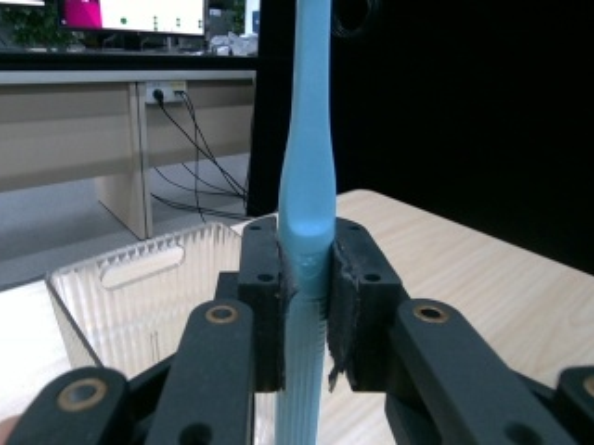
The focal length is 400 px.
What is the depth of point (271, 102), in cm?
142.7
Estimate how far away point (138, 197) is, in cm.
168.1
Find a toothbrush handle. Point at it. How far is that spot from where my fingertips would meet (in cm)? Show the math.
Where the fingertips would meet: pixel (303, 249), depth: about 11.4 cm
Toothbrush handle: pixel (303, 251), depth: about 9.1 cm
Forward = object depth - fingertip depth = 9.1 - 11.4 = -2.3 cm
Right of the fingertips: about -0.2 cm
Down from the fingertips: about -0.1 cm
Total distance = sqrt(forward^2 + right^2 + down^2) = sqrt((-2.3)^2 + (-0.2)^2 + (-0.1)^2) = 2.3 cm
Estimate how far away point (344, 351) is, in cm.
8.1
